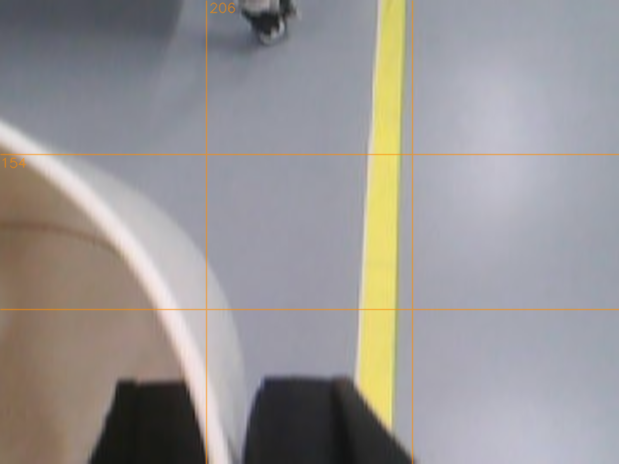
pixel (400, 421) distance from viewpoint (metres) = 1.17
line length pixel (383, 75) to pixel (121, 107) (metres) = 0.50
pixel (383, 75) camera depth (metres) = 1.63
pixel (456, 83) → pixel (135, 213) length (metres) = 1.55
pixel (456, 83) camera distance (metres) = 1.62
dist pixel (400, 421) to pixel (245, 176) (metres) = 0.50
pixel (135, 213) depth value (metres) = 0.13
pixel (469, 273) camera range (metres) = 1.34
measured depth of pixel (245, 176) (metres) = 1.44
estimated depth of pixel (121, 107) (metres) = 1.54
